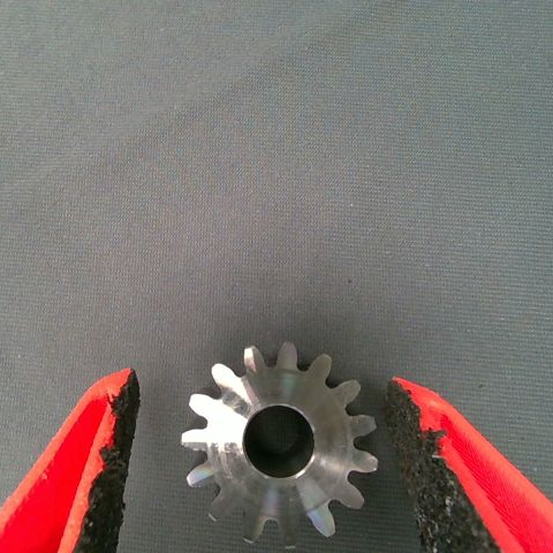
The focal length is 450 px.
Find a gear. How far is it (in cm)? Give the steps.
Location: (278, 483)
Edges: (207, 455), (367, 434)
Apparent span = √((367 − 207)² + (455 − 434)²) = 161 px
Physical span ≈ 3.7 cm
Depth = focal length × physical span / apparent span = 450 × 3.7 / 161 = 10.3 cm
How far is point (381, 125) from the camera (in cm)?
13.1
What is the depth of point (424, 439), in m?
0.08
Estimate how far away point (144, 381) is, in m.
0.12
